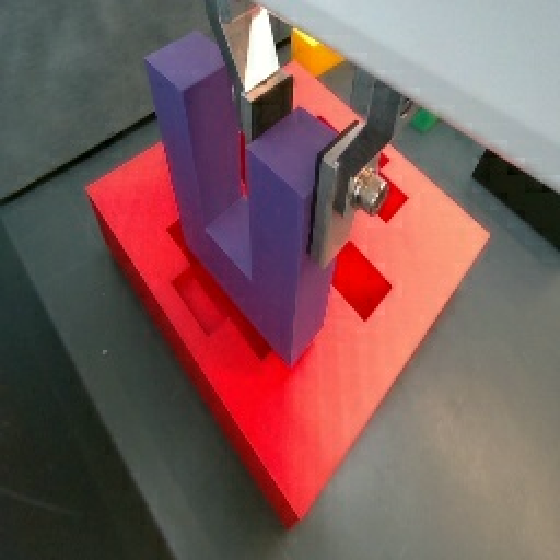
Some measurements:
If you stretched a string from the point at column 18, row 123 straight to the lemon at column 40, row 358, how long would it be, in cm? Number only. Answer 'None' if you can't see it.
None
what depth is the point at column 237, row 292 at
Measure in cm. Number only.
20.7
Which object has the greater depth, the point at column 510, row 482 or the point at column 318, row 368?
point at column 510, row 482
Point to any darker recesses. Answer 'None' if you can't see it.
column 357, row 283
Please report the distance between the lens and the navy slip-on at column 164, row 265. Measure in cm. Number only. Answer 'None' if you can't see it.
None
